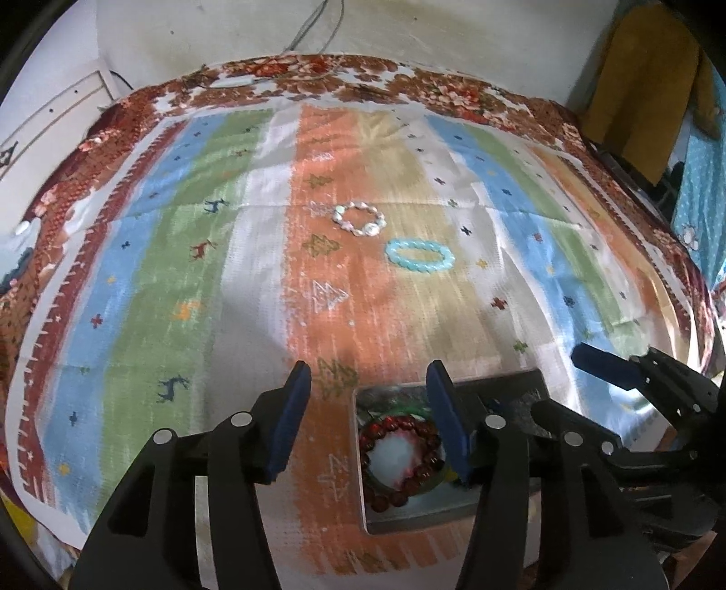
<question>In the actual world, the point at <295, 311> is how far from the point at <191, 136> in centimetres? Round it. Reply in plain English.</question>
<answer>It comes to 51 centimetres.</answer>
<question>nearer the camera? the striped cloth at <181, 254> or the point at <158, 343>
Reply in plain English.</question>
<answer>The point at <158, 343> is nearer.</answer>
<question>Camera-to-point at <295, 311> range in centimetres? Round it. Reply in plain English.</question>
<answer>Looks like 25 centimetres.</answer>
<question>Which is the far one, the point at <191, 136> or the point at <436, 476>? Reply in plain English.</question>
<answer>I think the point at <191, 136>.</answer>
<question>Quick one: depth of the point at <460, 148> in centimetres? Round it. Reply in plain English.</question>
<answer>About 52 centimetres from the camera.</answer>
